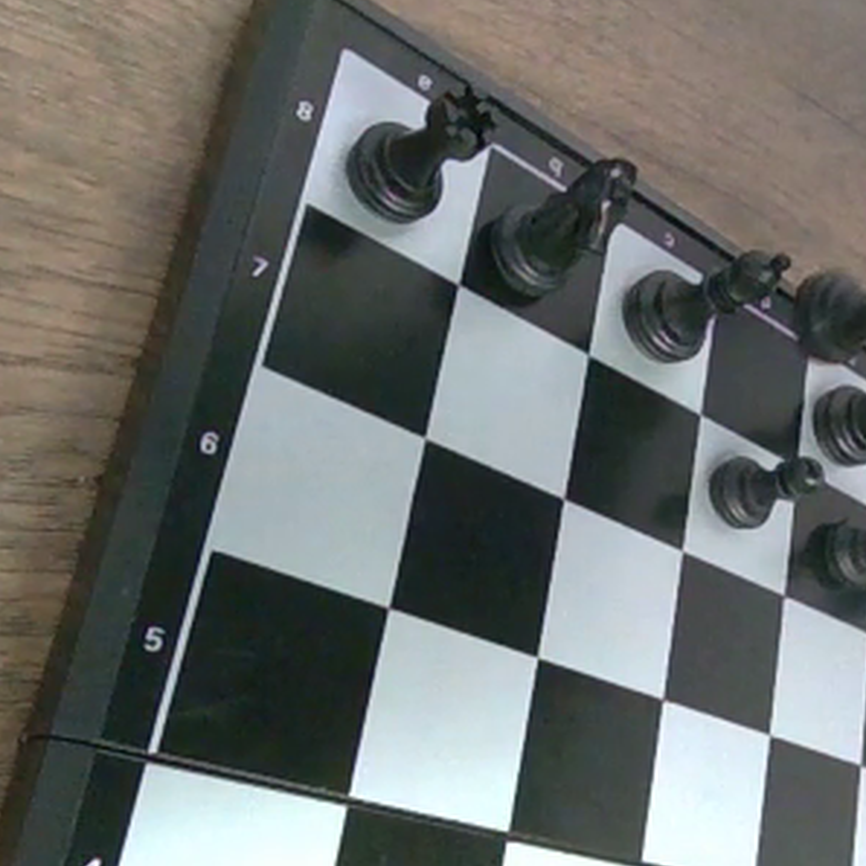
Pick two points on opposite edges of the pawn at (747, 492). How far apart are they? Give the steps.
Physical size ≈ 2.1 cm
Edges: (710, 492), (809, 492)
Size in the image = 809 - 710 = 99 px
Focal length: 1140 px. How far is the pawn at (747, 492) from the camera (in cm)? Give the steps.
Distance = focal length * physical size / size in the image = 1140 * 2.1 / 99 = 24.2 cm
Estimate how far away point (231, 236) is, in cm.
18.5
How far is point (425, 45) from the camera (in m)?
0.216
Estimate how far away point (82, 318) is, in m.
0.184
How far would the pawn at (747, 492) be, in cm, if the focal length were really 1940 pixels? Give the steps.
Distance = focal length * physical size / size in the image = 1940 * 2.1 / 99 = 41.2 cm
